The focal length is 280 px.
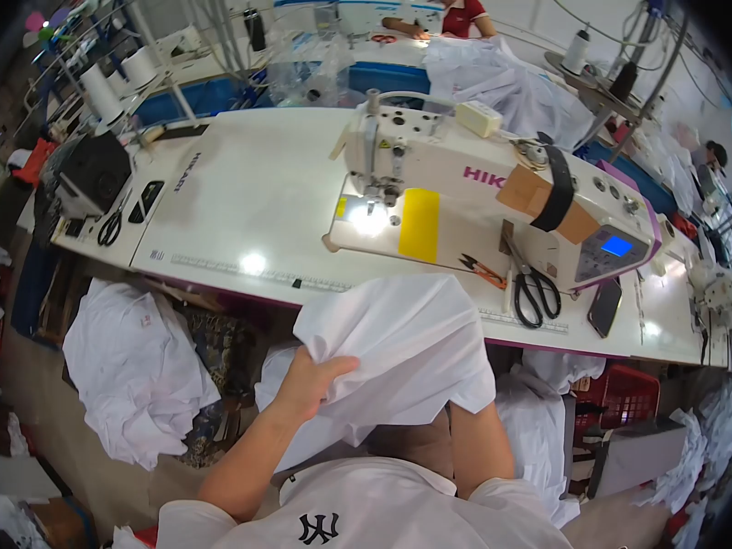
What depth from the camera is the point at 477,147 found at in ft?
1.020

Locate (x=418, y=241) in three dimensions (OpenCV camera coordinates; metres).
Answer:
(0.096, -0.060, 0.504)

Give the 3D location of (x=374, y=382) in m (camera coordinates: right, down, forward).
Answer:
(0.014, 0.171, 0.424)

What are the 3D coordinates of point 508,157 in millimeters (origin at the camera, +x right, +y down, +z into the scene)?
(183, -151, 305)

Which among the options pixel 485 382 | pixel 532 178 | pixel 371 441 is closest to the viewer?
pixel 532 178

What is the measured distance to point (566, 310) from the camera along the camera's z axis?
454mm

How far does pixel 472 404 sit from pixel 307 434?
31.6 cm

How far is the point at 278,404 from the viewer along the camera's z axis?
327mm

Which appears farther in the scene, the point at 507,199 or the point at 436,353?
the point at 436,353

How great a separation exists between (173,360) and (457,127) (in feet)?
2.694

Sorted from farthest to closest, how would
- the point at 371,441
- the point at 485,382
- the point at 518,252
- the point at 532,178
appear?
1. the point at 371,441
2. the point at 518,252
3. the point at 485,382
4. the point at 532,178

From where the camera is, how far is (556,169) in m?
0.296

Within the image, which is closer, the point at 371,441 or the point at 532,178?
the point at 532,178

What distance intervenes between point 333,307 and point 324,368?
85 mm

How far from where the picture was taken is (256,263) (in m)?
0.490

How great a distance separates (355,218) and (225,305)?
1.564 ft

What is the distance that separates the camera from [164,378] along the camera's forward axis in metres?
0.563

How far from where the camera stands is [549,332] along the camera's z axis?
440 millimetres

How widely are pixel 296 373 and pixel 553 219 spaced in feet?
1.365

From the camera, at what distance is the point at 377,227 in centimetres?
51.7

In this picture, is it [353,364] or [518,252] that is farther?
[518,252]

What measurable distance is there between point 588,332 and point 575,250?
202mm

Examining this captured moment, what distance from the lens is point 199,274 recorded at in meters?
0.485
